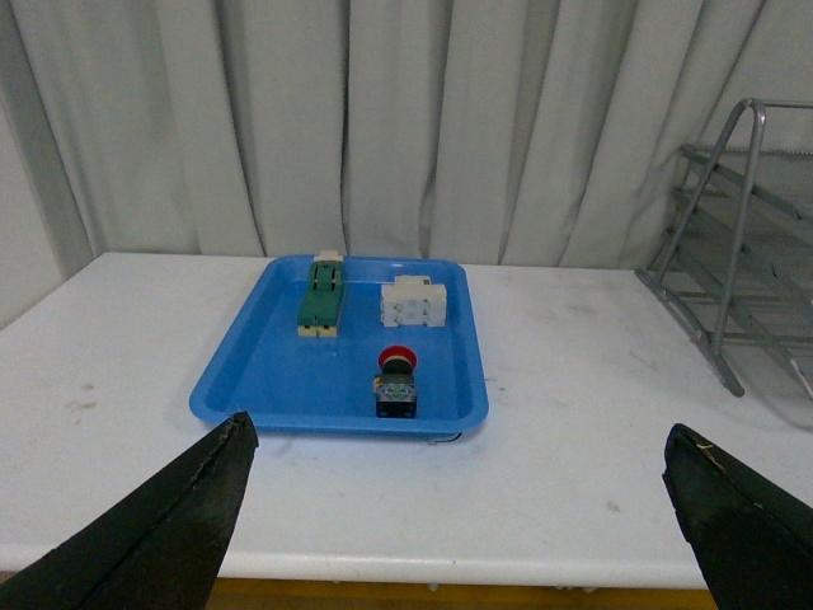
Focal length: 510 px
Is the button at <395, 381> less than 62 centimetres from where the fingers end? (Y/N)
Answer: Y
